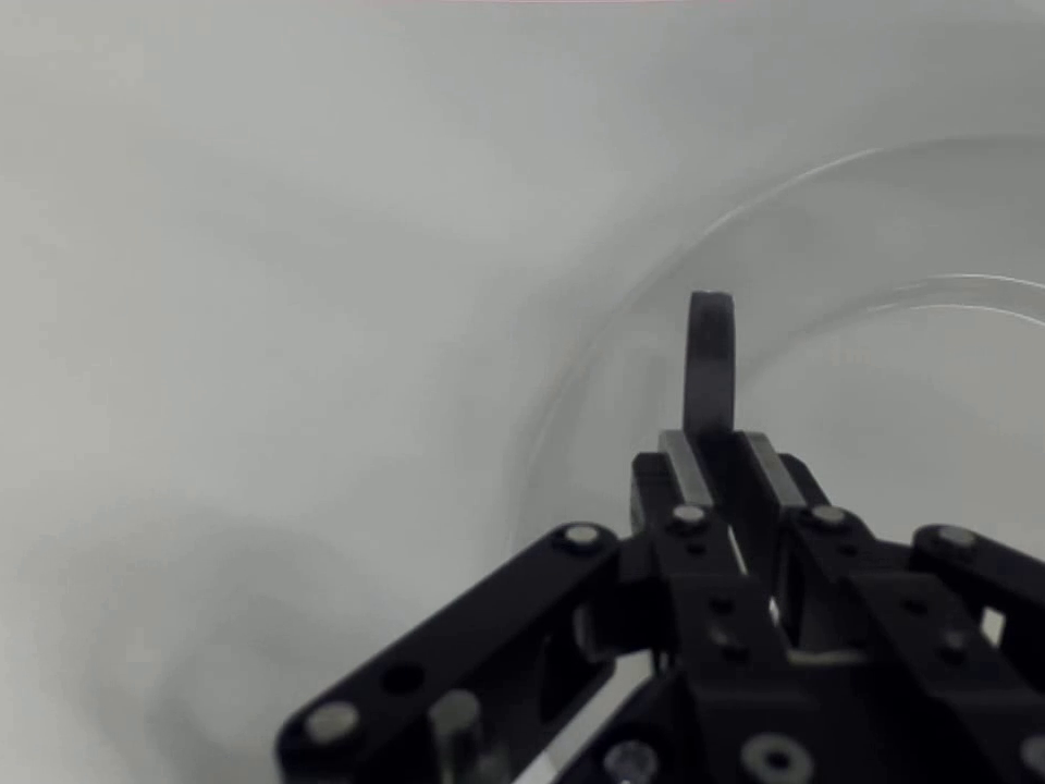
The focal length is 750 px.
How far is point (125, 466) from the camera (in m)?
0.224
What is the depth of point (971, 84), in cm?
21.0
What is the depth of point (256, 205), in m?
0.209
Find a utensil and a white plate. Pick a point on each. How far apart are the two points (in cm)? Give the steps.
Utensil: pixel (710, 359), depth ≈ 17.1 cm
White plate: pixel (971, 436), depth ≈ 22.7 cm
Gap in the image plane ≈ 9.2 cm
Depth gap = 22.7 - 17.1 = 5.6 cm
Total distance = sqrt(gap in the image plane^2 + depth gap^2) = sqrt(9.2^2 + 5.6^2) = 10.8 cm
